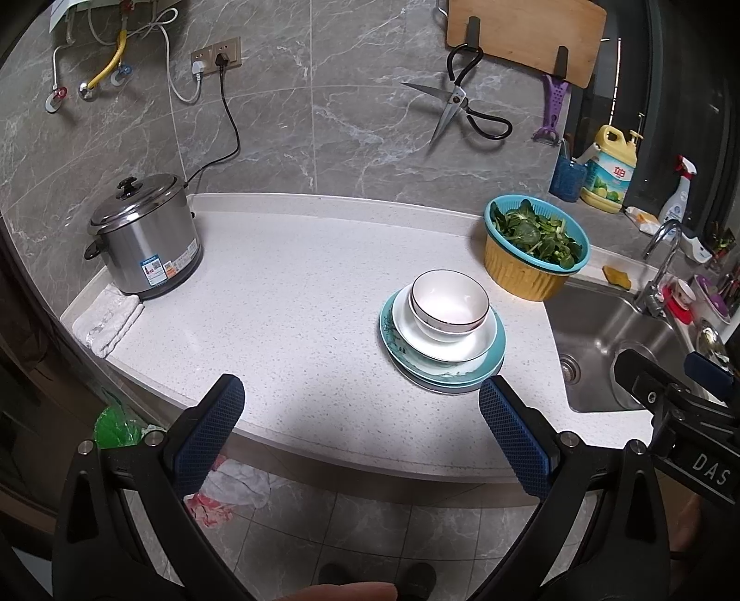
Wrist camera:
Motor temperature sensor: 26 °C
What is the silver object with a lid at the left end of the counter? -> It is a rice cooker.
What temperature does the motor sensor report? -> 26 °C
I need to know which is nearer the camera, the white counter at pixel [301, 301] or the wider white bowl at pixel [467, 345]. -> the wider white bowl
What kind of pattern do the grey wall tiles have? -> White marble-like veins
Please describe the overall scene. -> This is a kitchen corner with a pale countertop and a sink on the right. Dishes, leafy greens and a cooking appliance sit on the counter, while tools hang on the tiled wall. Dark gripper arms reach in from the bottom of the view.
